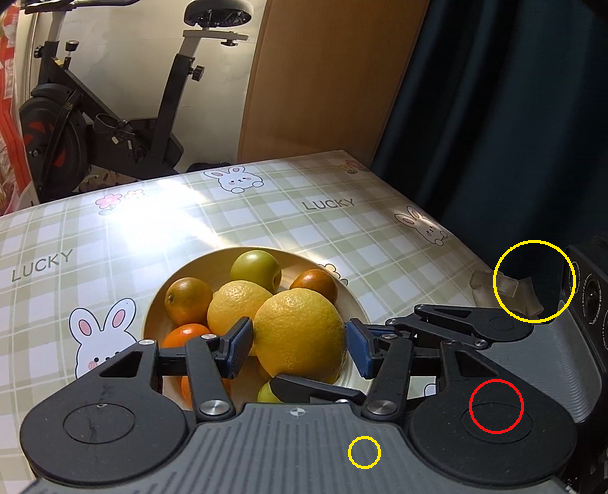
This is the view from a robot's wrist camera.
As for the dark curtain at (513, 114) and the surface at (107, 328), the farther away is the dark curtain at (513, 114).
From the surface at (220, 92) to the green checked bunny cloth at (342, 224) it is one hundred seven centimetres.
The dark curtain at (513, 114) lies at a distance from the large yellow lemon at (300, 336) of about forty-nine centimetres.
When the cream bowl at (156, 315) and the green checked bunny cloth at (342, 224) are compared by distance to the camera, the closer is the cream bowl.
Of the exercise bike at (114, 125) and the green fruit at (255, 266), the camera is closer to the green fruit.
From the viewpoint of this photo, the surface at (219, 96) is one hundred ten centimetres away.
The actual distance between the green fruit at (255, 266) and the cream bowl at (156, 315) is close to nine centimetres.
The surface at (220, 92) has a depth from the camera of one hundred nine centimetres.
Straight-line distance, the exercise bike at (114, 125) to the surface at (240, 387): eighty centimetres.
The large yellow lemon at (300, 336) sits fourteen centimetres from the camera.
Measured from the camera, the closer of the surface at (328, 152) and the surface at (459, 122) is the surface at (459, 122).
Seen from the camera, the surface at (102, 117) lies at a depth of sixty centimetres.
